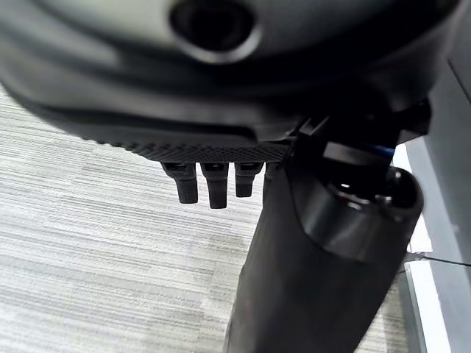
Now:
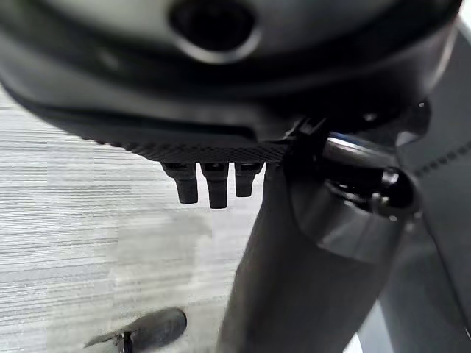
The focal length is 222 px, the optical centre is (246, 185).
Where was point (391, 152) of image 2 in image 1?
on the gripper
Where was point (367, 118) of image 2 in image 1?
on the gripper
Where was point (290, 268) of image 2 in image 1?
on the gripper
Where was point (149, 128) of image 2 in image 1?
on the gripper
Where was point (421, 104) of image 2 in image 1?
on the gripper
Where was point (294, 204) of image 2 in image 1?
on the gripper
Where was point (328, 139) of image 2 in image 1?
moved
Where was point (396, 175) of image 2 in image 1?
on the gripper
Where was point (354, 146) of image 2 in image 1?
moved
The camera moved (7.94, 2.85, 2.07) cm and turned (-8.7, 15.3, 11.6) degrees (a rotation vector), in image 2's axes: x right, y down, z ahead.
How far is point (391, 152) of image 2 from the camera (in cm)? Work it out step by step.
In image 1: it moves with the camera, so can't triangulate
Depth by eye ~ 6.5 cm
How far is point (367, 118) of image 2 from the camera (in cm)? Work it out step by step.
In image 1: it moves with the camera, so can't triangulate
Depth by eye ~ 6.0 cm
